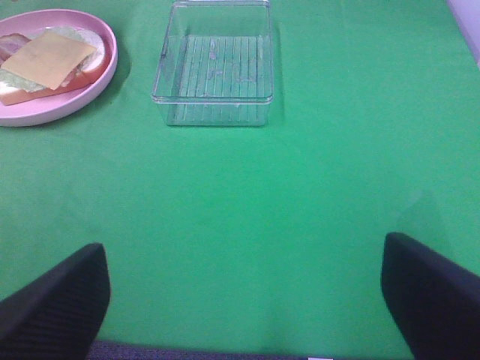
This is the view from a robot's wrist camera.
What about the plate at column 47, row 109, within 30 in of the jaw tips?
yes
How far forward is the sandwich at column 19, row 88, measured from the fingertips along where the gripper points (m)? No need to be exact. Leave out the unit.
0.36
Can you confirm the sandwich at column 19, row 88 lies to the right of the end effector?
no
